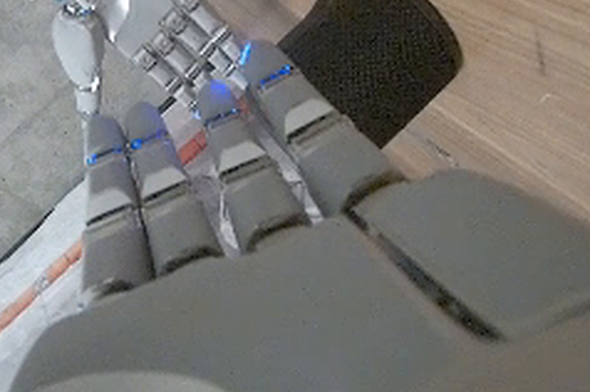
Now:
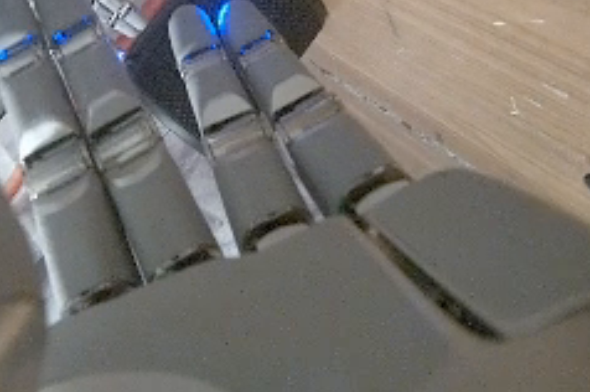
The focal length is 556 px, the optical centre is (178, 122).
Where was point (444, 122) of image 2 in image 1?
[583, 202]
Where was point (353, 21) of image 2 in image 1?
[492, 65]
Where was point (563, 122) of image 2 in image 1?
out of view
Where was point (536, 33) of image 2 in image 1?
out of view
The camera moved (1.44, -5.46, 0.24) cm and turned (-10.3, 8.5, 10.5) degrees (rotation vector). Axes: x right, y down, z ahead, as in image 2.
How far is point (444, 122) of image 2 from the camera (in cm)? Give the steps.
Same point in image 1: (583, 202)
Lens distortion: small, but non-square pixels can throw off triangulation
Depth ~ 33.3 cm
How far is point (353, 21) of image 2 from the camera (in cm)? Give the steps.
Same point in image 1: (492, 65)
Lens distortion: small, but non-square pixels can throw off triangulation
Depth ~ 28.9 cm
